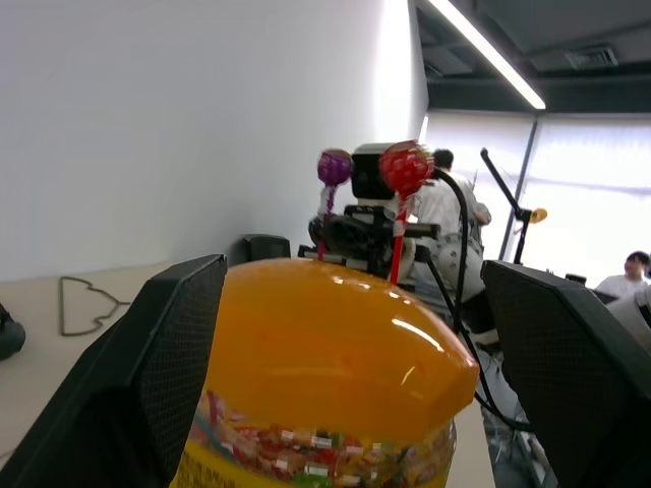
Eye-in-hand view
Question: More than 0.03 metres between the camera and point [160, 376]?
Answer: Yes.

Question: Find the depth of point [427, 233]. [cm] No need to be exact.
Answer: Depth: 32 centimetres.

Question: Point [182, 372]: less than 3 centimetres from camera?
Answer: No.

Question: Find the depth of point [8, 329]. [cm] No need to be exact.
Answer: Maybe 45 centimetres.

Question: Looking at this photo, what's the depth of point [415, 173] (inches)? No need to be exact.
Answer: 8 inches from the camera.

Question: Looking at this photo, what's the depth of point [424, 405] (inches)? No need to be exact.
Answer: 6 inches or so.

